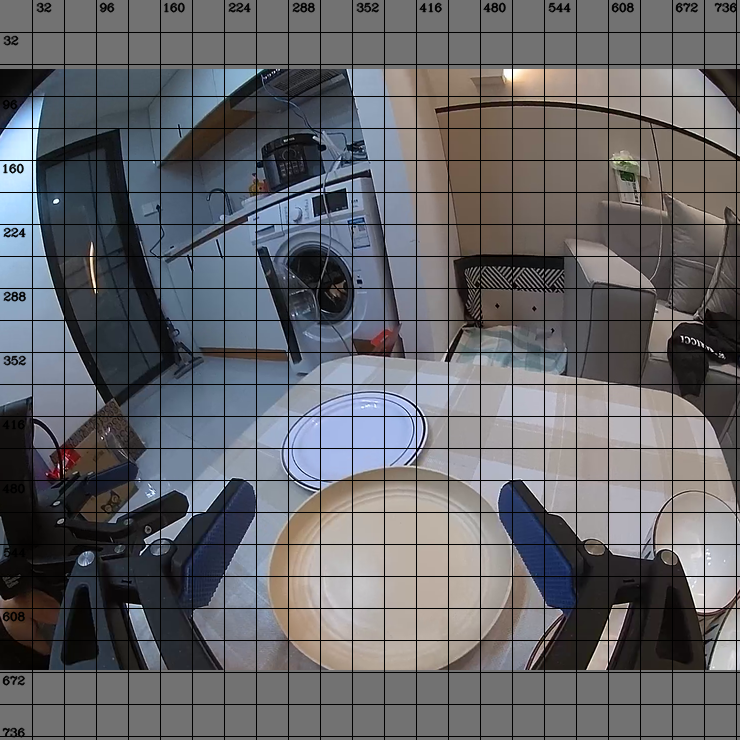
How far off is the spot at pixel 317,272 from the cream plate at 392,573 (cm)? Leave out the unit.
113.8
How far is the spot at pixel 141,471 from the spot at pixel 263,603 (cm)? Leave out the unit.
141.0
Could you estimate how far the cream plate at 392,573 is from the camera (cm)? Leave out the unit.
21.3
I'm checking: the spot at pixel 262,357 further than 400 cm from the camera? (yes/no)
No.
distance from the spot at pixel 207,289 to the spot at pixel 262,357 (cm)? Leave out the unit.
61.6
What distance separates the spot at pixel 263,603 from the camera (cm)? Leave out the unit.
20.2
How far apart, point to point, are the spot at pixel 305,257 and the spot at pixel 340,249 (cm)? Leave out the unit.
18.0
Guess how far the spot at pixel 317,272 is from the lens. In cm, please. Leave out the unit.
117.6
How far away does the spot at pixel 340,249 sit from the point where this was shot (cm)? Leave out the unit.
106.7
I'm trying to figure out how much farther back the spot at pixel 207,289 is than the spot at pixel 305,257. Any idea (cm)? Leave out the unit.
62.1
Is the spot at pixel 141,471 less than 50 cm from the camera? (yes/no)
No.
